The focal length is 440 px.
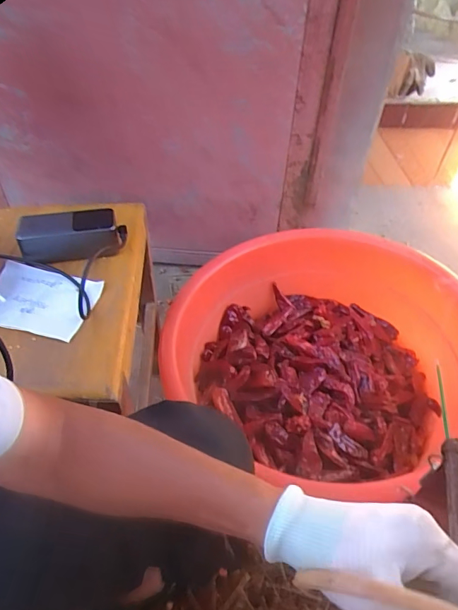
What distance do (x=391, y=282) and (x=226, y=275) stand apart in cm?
34.7

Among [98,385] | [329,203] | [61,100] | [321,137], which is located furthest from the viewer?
[329,203]

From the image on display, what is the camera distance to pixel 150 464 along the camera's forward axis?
346mm

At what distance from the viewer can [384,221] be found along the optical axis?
51.17 inches

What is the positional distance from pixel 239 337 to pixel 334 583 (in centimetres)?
65.1

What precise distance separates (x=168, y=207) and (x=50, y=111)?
1.028ft

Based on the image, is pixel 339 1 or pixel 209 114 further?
pixel 209 114

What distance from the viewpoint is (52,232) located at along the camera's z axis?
0.572m

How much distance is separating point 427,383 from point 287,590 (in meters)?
0.489

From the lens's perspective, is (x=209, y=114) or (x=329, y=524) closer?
(x=329, y=524)

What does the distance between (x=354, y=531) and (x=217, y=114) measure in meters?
0.838

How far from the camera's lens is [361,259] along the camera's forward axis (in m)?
0.927

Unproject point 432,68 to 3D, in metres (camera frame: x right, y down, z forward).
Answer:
(0.505, -0.587, 1.094)

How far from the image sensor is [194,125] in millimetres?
908

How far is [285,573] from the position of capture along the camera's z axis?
2.205 ft

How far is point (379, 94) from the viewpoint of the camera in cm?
94.9

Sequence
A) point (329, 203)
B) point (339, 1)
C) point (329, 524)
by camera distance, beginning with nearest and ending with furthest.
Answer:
point (329, 524) < point (339, 1) < point (329, 203)

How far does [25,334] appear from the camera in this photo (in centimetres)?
51.8

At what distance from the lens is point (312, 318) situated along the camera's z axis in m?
0.965

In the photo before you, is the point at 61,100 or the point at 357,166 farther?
the point at 357,166

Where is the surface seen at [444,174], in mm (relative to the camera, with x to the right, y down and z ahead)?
(676, -408, 1379)

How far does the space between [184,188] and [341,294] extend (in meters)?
0.433

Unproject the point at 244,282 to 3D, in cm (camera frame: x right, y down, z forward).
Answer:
(3.6, -5.2, 98.9)
